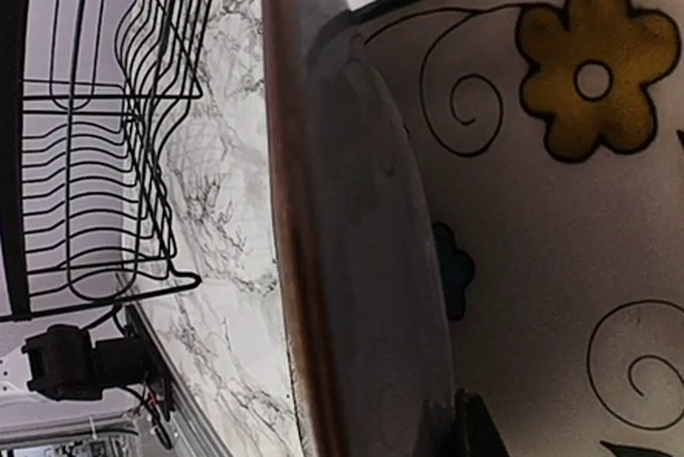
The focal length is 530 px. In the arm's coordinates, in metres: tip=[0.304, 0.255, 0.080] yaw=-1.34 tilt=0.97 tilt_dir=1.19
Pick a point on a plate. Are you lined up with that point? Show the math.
Plate: pixel (602, 84)
Spot straight below the gripper: (579, 348)
Offset right in the image ~ 0.009 m
Offset up in the image ~ 0.070 m
Image right, in the arm's axes = (cos(yaw), sin(yaw)) = (cos(-1.34), sin(-1.34)) = (0.229, -0.973)
Image up, in the arm's axes = (-sin(yaw), cos(yaw)) = (0.973, 0.229)
Move = offset right * image right + offset up * image up = 0.009 * (0.229, -0.973) + 0.070 * (0.973, 0.229) = (0.070, 0.007) m
Target = tip + move = (0.304, 0.255) + (0.070, 0.007) = (0.374, 0.262) m
Length of the move = sqrt(0.070**2 + 0.007**2) = 0.070 m
Lined up (within 0.02 m)? 0.070 >= 0.02, so no
